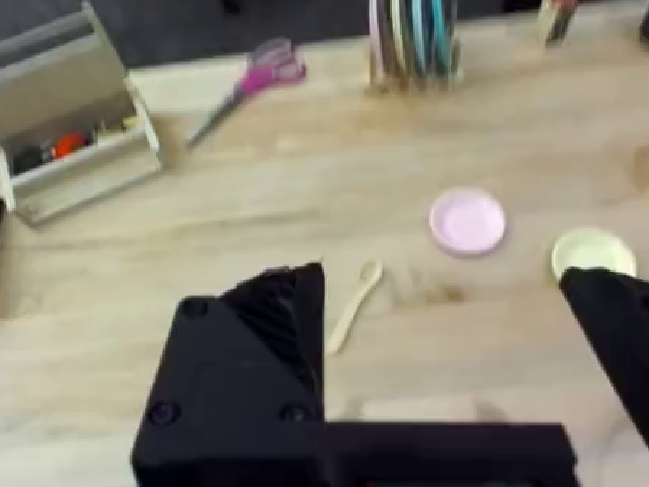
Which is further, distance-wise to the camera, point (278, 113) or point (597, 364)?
point (278, 113)

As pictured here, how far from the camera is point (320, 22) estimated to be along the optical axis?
189.0cm

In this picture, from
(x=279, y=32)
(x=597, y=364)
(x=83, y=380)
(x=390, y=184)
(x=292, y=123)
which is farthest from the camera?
(x=279, y=32)

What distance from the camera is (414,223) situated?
1.905 ft

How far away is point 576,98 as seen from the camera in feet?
2.102

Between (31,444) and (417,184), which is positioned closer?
(31,444)

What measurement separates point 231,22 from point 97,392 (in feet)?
5.629

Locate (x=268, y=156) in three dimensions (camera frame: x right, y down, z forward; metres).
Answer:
(-0.069, -0.107, 0.646)

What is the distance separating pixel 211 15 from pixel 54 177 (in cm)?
156.2

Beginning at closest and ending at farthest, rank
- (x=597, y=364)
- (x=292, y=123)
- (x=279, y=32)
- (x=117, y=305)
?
(x=597, y=364) → (x=117, y=305) → (x=292, y=123) → (x=279, y=32)

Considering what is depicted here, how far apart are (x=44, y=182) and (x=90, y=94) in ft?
0.405

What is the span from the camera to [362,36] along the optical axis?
183.0 centimetres

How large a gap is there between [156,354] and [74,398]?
0.293 feet

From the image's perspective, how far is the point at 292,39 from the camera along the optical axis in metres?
1.865

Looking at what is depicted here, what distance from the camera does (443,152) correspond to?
0.622 meters

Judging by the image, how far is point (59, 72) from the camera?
61.5 centimetres

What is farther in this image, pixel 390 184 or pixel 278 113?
pixel 278 113

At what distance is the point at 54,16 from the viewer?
206.0cm

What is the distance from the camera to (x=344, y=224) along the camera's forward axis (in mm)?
589

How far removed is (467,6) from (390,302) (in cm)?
158.1

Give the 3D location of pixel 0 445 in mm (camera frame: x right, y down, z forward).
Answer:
(-316, 197, 514)

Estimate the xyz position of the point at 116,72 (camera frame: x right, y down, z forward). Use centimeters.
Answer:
(-25.6, -21.0, 64.7)

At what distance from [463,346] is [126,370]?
1.109 feet
